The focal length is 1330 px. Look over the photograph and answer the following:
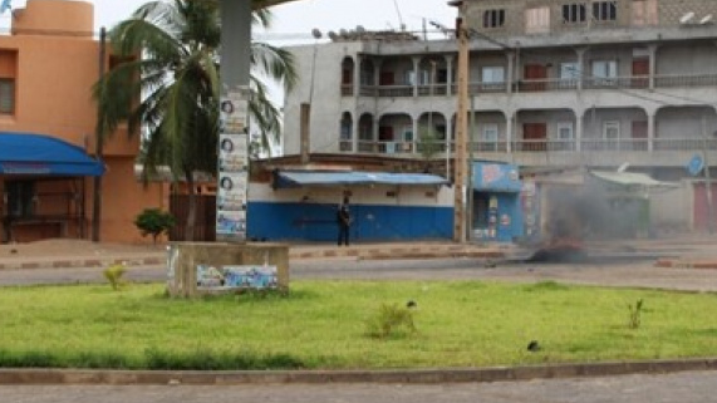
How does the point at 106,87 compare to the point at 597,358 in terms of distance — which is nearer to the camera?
the point at 597,358

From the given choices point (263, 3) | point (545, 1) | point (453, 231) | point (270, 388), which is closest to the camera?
point (270, 388)

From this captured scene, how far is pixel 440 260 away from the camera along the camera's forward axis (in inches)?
1451

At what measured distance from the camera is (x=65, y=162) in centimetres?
3933

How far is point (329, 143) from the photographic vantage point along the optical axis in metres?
76.1

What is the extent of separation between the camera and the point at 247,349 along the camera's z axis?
13231mm

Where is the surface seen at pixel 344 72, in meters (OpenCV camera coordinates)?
(-0.79, -7.41, 75.85)

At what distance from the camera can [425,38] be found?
73643mm

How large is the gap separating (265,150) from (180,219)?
14.0 feet

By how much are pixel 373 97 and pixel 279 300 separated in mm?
57892

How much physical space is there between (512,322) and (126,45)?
26.9 metres

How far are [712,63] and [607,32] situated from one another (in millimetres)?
5639

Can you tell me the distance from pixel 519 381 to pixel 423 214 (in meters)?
37.9

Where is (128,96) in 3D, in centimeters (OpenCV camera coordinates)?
(-703, -323, 4068)

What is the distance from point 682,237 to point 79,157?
29323 mm

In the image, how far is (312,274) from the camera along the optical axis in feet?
94.2

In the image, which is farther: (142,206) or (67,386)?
(142,206)

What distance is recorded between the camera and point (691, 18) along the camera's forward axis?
6462 centimetres

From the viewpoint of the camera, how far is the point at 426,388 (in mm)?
11769

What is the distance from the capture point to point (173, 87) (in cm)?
3995

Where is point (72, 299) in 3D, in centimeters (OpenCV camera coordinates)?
(-406, 139, 1895)

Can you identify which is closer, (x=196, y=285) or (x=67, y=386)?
(x=67, y=386)

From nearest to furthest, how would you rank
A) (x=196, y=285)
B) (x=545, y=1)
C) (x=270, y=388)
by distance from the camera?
(x=270, y=388) → (x=196, y=285) → (x=545, y=1)
